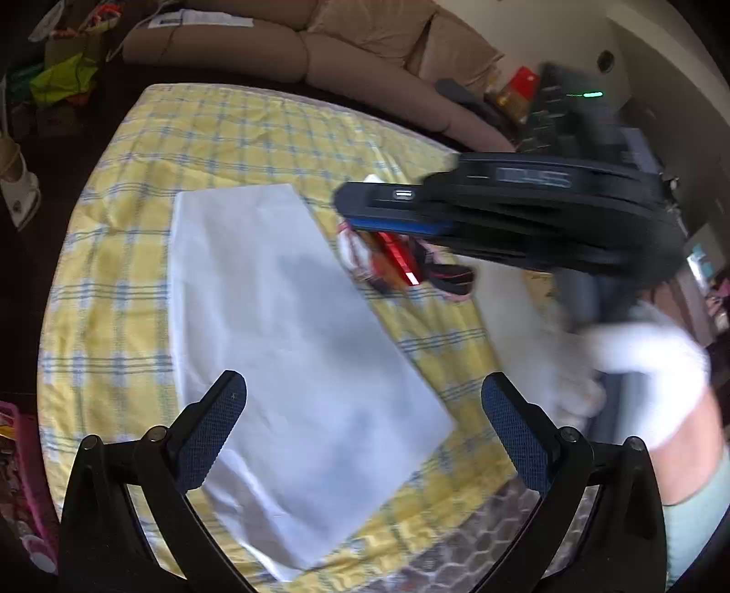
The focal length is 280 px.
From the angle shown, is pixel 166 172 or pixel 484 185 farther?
pixel 166 172

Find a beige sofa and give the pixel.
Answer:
[319, 49]

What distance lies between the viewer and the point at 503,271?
0.31m

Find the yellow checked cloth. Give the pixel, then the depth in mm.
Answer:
(238,132), 245 mm

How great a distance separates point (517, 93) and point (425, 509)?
2488 millimetres

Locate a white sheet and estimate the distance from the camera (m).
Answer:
(291, 337), 0.172 m

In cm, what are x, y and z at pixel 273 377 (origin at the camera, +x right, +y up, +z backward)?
(-5.2, -4.8, -15.3)

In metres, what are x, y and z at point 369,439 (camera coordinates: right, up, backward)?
(0.004, -0.092, -0.162)

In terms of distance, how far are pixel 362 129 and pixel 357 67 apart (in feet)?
2.05

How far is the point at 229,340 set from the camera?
0.485ft

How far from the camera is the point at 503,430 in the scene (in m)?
0.08

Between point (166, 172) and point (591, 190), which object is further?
point (166, 172)

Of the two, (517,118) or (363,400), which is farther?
(517,118)

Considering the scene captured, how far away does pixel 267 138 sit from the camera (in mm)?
262

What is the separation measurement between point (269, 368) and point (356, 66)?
99.1 cm

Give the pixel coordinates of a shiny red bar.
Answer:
(395, 259)

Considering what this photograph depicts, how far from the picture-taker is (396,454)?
6.46 inches

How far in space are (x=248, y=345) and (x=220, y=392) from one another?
0.07m

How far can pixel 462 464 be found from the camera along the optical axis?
0.18 metres

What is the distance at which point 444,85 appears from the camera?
1.09 meters

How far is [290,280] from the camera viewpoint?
0.19 metres
